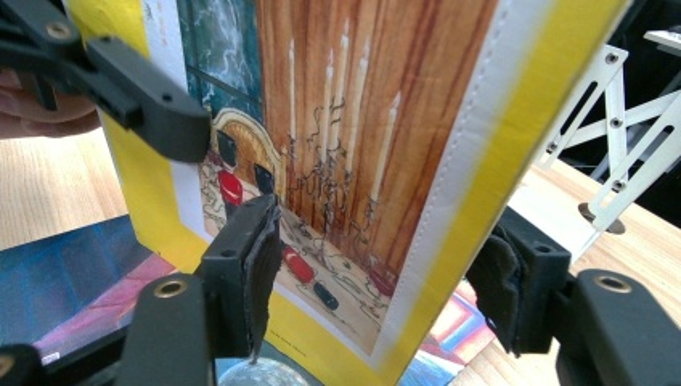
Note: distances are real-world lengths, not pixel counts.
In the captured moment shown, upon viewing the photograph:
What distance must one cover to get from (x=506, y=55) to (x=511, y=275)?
0.044 metres

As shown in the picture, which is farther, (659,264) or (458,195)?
(659,264)

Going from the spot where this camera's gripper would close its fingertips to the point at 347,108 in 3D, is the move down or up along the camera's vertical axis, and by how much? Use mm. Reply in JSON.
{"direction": "up", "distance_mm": 29}

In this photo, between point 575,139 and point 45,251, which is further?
point 575,139

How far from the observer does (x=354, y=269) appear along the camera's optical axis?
106 millimetres

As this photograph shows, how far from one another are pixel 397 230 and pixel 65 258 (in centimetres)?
16.6

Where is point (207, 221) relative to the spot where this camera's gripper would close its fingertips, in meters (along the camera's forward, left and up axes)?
(0.028, 0.062, -0.003)

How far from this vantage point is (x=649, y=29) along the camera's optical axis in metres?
1.345

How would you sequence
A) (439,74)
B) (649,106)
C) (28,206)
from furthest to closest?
(649,106) > (28,206) > (439,74)

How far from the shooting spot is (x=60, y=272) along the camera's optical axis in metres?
0.159

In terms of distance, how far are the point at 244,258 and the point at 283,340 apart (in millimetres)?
93

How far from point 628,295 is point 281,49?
87 millimetres

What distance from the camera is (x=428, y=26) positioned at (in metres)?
0.065

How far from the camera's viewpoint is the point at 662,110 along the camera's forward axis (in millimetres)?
303

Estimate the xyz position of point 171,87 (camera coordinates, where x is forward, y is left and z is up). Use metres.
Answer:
(0.105, 0.051, 0.032)

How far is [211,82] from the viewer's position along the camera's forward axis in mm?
101

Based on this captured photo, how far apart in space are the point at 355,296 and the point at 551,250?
2.34 inches

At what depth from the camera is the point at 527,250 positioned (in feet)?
0.234

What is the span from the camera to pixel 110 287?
0.159 meters

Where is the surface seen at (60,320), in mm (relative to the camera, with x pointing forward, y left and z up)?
(143, 115, -52)

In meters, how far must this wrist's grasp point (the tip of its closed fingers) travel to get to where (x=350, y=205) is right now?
0.018

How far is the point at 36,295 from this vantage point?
149 millimetres

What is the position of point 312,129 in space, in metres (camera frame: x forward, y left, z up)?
(0.091, 0.007, 0.017)

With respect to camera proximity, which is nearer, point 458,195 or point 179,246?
point 458,195

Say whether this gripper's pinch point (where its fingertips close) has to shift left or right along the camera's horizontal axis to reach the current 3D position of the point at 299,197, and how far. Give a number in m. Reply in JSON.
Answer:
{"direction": "left", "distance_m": 0.020}

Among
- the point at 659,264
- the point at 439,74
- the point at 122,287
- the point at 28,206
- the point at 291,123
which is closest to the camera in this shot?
the point at 439,74

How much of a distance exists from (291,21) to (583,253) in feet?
1.187
